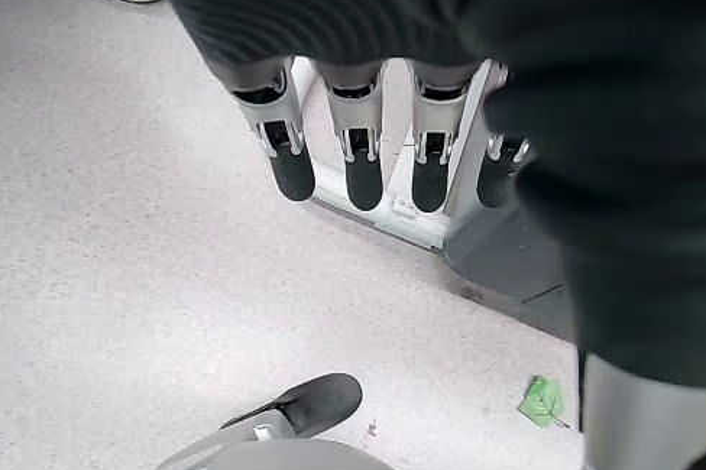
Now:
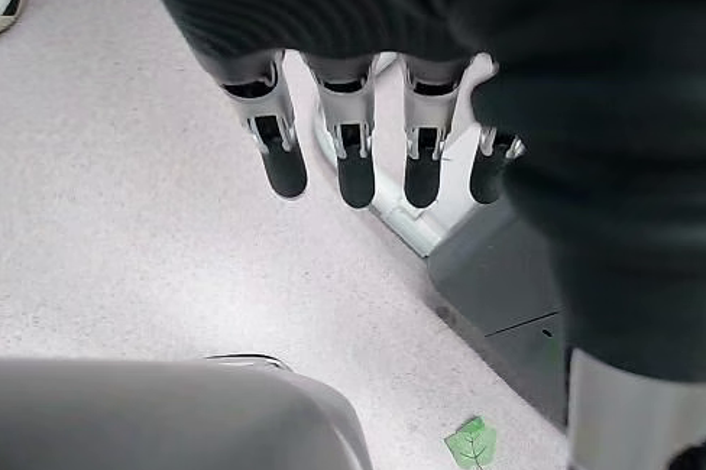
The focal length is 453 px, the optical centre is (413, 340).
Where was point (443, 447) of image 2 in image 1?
[519, 416]
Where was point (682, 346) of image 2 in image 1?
on the gripper
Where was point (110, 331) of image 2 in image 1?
[174, 443]
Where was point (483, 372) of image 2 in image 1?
[525, 333]
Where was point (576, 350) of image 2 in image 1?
on the gripper
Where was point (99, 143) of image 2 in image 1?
[71, 263]
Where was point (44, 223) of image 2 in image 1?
[57, 366]
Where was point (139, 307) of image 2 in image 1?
[190, 408]
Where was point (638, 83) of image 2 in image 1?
on the gripper
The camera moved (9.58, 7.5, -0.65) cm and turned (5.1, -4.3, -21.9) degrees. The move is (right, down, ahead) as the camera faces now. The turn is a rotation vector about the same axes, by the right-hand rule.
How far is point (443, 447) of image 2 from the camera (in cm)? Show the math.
Match in image 1: (519, 416)
Lens distortion: small
With the camera's turn undone = (519, 416) rotated by (-5.1, 4.3, 21.9) degrees = (512, 501)
Shift in x = 512 - 443 = 69 px
Pixels from centre = 512 - 413 = 99 px
Depth = (focal length * move right - pixels from centre * move ahead) / shift = (453 * 9.58 - 99 * (-0.65)) / 69 = (4339.74 - (-64.35)) / 69 = 4404.09 / 69 = 63.8 cm
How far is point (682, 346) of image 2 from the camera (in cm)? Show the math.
Match in image 1: it moves with the camera, so can't triangulate
Depth by eye ~ 6.5 cm
